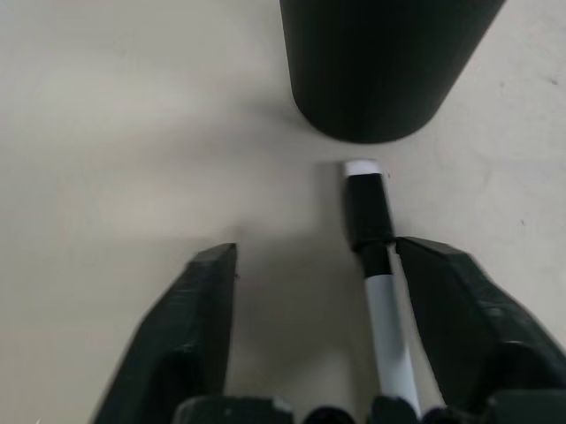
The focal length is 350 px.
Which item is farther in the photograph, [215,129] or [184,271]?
[215,129]

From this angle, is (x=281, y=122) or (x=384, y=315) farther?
(x=281, y=122)

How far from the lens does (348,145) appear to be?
130 millimetres

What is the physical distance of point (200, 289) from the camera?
7.1 cm

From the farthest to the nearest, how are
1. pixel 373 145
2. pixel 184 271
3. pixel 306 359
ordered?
1. pixel 373 145
2. pixel 306 359
3. pixel 184 271

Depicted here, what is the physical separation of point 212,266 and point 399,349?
0.179ft

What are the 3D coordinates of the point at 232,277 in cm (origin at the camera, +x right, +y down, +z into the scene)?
(-1.4, 1.7, 9.4)

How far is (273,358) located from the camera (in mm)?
100

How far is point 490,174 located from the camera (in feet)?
0.403

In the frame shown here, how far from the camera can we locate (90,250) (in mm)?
117

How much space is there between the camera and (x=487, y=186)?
12.1cm

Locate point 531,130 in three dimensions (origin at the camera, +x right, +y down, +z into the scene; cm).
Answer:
(9.4, -3.1, 12.9)

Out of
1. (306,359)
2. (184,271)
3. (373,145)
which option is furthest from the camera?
(373,145)

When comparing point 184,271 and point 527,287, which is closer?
point 184,271

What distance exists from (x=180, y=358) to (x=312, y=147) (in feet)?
0.292

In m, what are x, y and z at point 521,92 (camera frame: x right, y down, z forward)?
(0.094, -0.048, 0.135)

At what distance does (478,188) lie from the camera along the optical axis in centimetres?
12.1

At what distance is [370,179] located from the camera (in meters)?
0.117

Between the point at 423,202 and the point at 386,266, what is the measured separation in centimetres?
3.0

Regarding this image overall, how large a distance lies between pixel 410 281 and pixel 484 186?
0.051 metres

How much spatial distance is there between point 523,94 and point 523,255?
0.068 metres

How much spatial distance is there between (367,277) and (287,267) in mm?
25

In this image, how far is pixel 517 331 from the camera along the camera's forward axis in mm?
62
